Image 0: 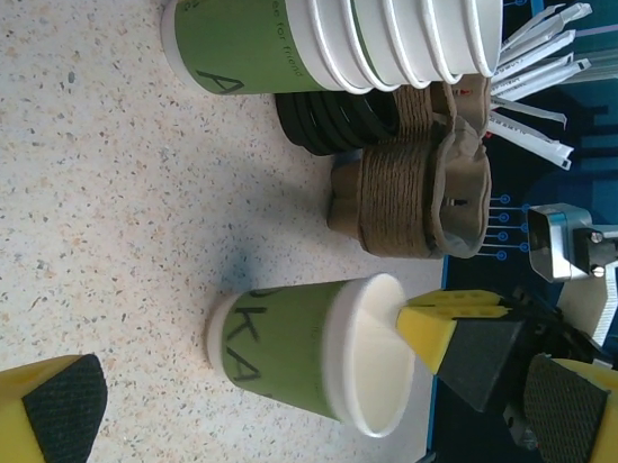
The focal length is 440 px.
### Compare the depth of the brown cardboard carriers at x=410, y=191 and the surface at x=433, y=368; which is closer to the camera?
Should be the surface at x=433, y=368.

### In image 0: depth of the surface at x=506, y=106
Depth: 21 inches.

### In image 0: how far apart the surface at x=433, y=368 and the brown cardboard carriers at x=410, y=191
6 inches

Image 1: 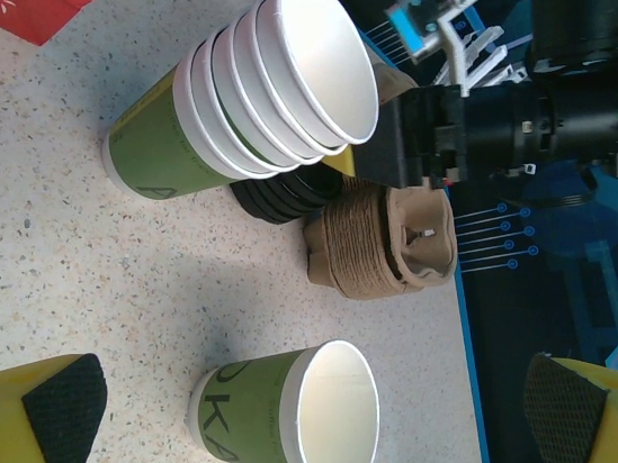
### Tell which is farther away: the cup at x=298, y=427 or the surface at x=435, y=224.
The surface at x=435, y=224 is further away.

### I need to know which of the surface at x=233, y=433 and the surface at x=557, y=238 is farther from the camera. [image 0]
That's the surface at x=233, y=433.

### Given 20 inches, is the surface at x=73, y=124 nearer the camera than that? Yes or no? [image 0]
Yes

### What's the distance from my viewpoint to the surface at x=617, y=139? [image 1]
11 inches.

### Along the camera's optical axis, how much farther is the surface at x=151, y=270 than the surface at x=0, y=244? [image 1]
About 3 inches.

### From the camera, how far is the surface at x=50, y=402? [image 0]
3 inches from the camera.

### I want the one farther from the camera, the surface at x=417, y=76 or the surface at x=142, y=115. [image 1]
The surface at x=417, y=76 is further.

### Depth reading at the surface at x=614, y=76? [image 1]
Roughly 10 inches from the viewpoint.

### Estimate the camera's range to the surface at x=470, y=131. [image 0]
15 inches or so.

